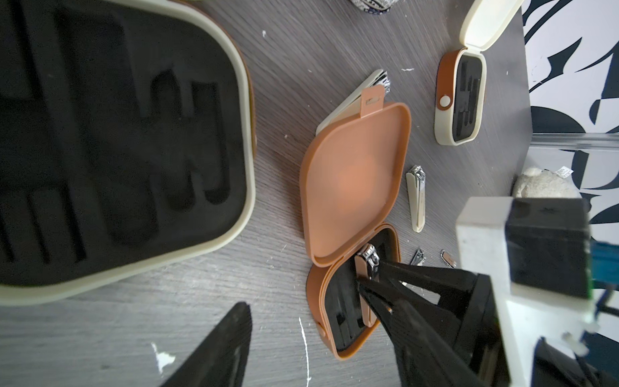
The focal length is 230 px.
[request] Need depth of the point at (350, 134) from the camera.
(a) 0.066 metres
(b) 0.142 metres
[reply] b
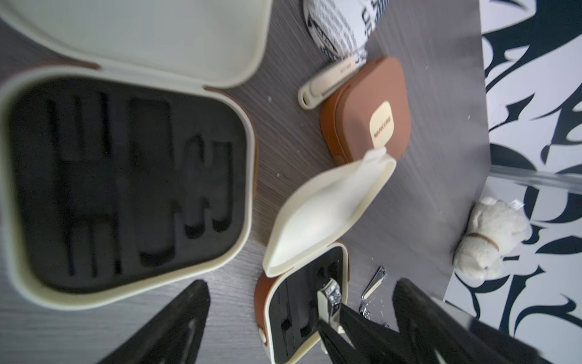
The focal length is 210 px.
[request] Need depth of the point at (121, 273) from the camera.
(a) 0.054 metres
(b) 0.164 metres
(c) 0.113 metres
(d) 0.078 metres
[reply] c
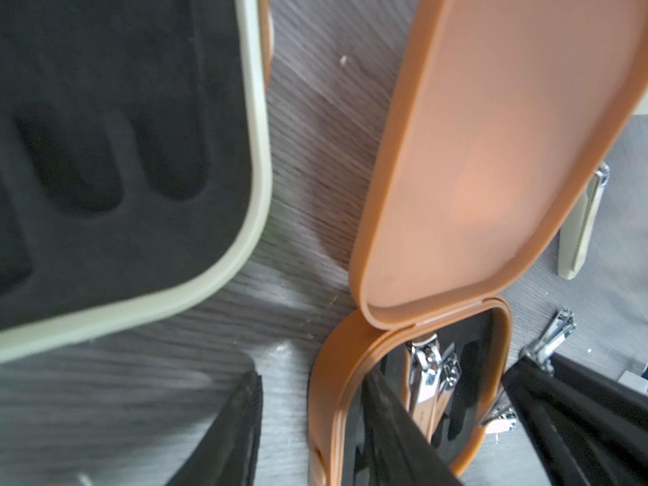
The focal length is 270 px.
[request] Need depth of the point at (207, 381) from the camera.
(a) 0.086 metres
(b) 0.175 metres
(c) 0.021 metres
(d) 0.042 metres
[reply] a
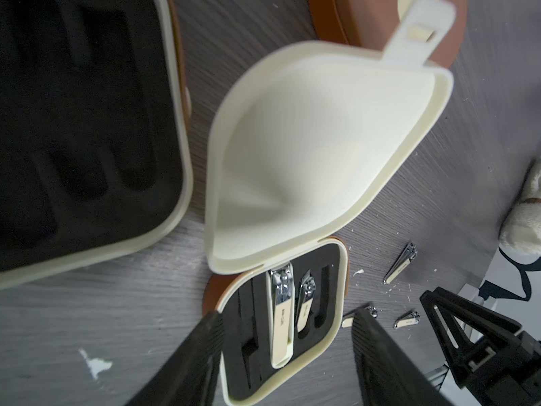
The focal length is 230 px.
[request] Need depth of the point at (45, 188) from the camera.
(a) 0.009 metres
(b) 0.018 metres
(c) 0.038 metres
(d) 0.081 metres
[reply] d
